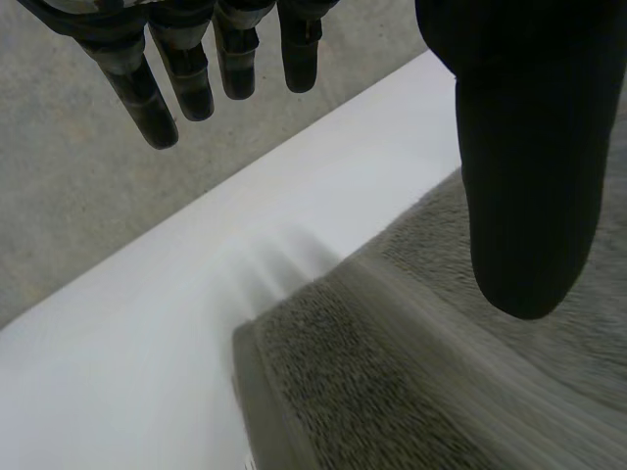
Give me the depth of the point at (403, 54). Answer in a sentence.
The distance between the lens and the point at (403, 54) is 58.8 cm.
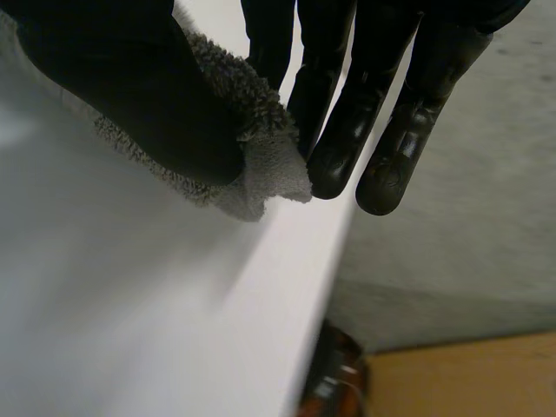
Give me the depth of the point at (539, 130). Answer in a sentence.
The distance between the lens and the point at (539, 130) is 53.0 cm.
